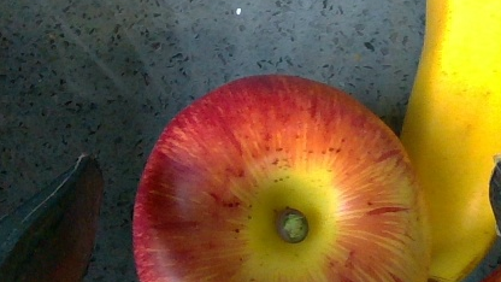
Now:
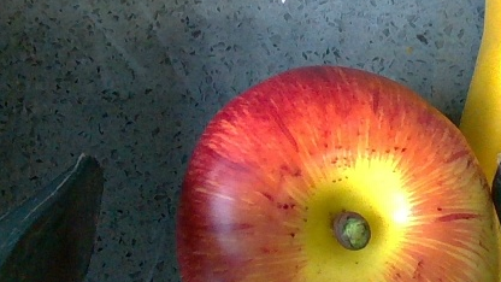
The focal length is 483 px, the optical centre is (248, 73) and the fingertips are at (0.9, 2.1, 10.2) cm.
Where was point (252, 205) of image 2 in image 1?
[199, 204]
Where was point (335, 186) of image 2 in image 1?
[277, 185]
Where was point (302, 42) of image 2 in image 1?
[257, 52]
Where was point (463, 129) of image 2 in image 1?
[401, 130]
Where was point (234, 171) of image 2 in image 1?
[183, 174]
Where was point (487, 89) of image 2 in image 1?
[424, 93]
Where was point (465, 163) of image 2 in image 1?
[394, 161]
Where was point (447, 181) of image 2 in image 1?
[377, 178]
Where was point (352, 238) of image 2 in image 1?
[291, 232]
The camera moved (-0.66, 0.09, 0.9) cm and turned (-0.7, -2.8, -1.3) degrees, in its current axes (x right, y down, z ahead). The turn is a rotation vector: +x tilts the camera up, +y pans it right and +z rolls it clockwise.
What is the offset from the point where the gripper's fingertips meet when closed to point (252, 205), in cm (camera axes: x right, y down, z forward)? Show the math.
Same point in image 1: (199, 204)
Lens distortion: small
Without the rotation = (199, 204) rotated by (0.7, 2.8, 1.3) degrees = (220, 196)
Disparity in x = 220 - 252 = -32 px
Pixels from centre = 220 - 248 = -28 px
Depth = (focal length * move right - pixels from centre * move ahead) / disparity = (483 * (-0.66) - (-28) * 0.9) / (-32) = (-318.78 - (-25.2)) / (-32) = -293.58 / (-32) = 9.2 cm
Right of the camera = (x - centre x) * depth / focal length = (252 - 248) * 9.2 / 483 = 0.1 cm
Down from the camera = (y - centre y) * depth / focal length = (205 - 73) * 9.2 / 483 = 2.5 cm
From the fingertips = (right, down, depth) - fingertips = (0.1, 2.5, 9.2) - (0.9, 2.1, 10.2) = (-0.8, 0.4, -1.0) cm
Is that point where the fingertips would close? yes
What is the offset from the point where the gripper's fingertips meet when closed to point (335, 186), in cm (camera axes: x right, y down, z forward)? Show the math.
Same point in image 1: (277, 185)
Lens distortion: small
Without the rotation = (277, 185) rotated by (0.7, 2.8, 1.3) degrees = (298, 180)
Disparity in x = 298 - 335 = -37 px
Pixels from centre = 298 - 248 = 50 px
Depth = (focal length * move right - pixels from centre * move ahead) / disparity = (483 * (-0.66) - 50 * 0.9) / (-37) = (-318.78 - 45) / (-37) = -363.78 / (-37) = 9.8 cm
Right of the camera = (x - centre x) * depth / focal length = (335 - 248) * 9.8 / 483 = 1.8 cm
Down from the camera = (y - centre y) * depth / focal length = (186 - 73) * 9.8 / 483 = 2.3 cm
From the fingertips = (right, down, depth) - fingertips = (1.8, 2.3, 9.8) - (0.9, 2.1, 10.2) = (0.9, 0.2, -0.4) cm
Is that point where the fingertips would close? yes
